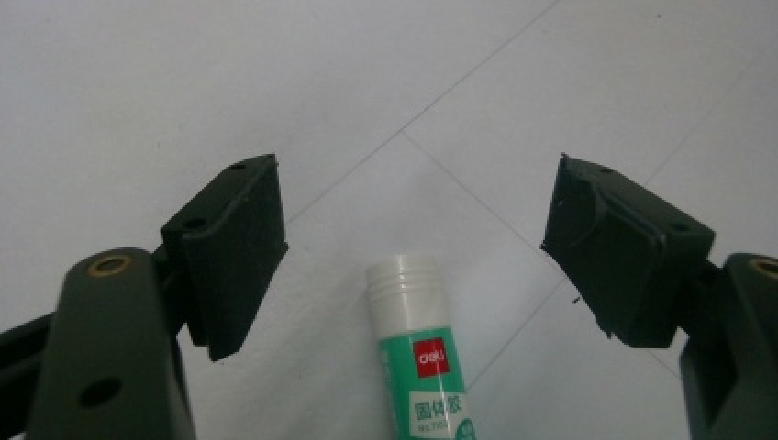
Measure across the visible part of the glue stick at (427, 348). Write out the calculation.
Real span ≈ 2.3 cm
Opposite edges: (382, 359), (453, 343)
Span in pixels = √((453 − 382)² + (359 − 343)²) = 73 px
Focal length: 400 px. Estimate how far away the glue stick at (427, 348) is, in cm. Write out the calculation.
Distance = focal length × real span / span in pixels = 400 × 2.3 / 73 = 12.6 cm
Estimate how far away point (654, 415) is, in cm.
13.6
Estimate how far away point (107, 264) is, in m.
0.07
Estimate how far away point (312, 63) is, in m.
0.19
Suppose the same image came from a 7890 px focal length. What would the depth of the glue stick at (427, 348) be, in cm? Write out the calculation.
Distance = focal length × real span / span in pixels = 7890 × 2.3 / 73 = 248.6 cm
